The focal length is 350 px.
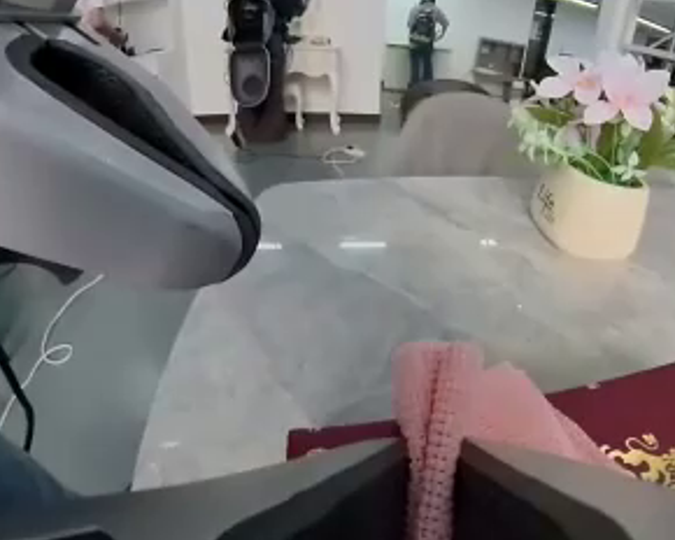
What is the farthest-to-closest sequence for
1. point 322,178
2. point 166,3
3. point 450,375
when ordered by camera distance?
1. point 166,3
2. point 322,178
3. point 450,375

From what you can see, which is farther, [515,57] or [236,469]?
[515,57]

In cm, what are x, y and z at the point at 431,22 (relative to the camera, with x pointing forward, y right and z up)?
(393.3, 107.2, 328.8)

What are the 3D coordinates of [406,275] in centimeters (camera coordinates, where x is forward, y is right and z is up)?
(27.4, 5.4, -0.5)

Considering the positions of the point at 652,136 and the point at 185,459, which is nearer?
the point at 185,459

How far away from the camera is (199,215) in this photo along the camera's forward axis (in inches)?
3.26

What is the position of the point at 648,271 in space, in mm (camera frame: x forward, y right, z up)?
(258, 302, -2)

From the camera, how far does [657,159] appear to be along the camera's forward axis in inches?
8.13

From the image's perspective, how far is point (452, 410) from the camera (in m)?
0.091

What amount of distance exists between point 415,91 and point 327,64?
1282mm

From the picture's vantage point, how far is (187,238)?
0.084m

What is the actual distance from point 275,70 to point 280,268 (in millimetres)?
2802

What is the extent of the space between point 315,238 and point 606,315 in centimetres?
25.7

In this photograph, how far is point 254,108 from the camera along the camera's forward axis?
2.700 metres

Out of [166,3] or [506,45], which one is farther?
[506,45]

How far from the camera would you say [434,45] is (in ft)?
13.414

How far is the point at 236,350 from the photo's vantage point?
0.733ft

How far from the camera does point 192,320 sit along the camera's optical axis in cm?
24.7

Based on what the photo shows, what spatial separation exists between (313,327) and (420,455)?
15.2cm

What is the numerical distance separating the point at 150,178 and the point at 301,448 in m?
0.100

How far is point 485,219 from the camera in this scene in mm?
343

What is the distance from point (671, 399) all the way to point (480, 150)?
65.0 centimetres

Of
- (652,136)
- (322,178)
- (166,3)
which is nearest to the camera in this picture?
(652,136)
